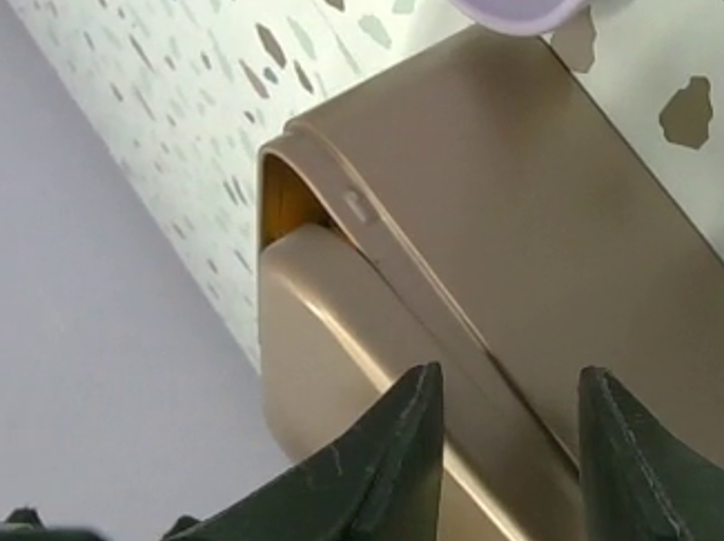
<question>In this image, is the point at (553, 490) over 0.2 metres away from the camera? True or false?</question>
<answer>false</answer>
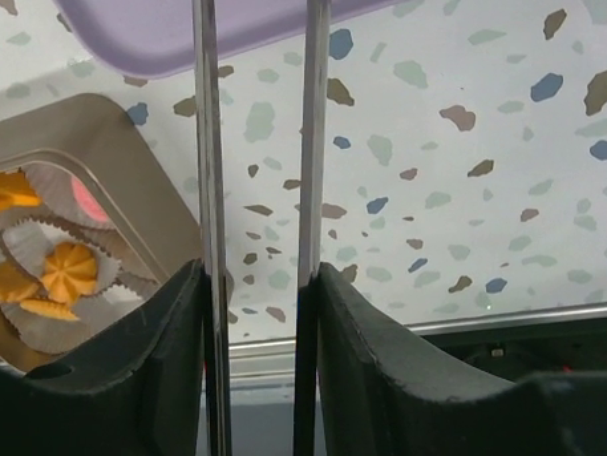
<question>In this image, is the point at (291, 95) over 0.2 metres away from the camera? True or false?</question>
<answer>true</answer>
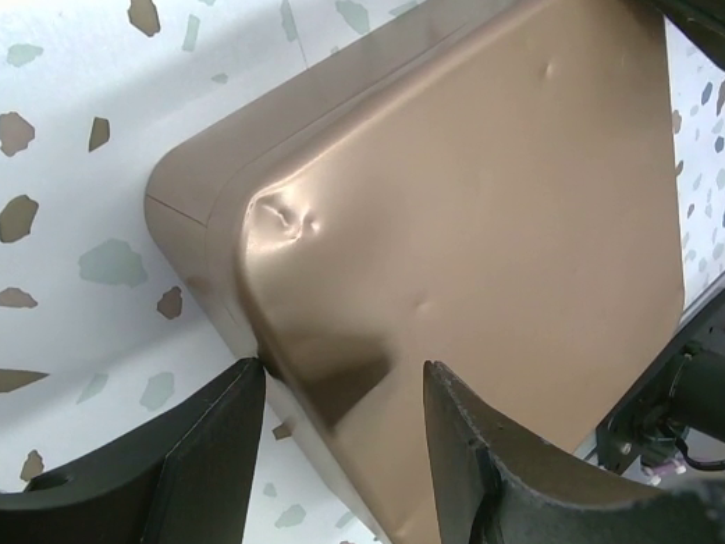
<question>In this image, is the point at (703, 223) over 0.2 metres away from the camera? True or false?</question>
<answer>true</answer>
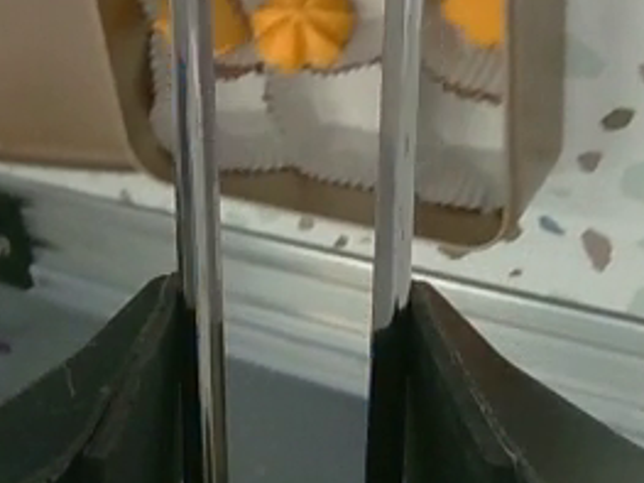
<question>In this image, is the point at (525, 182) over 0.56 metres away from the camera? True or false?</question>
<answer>false</answer>
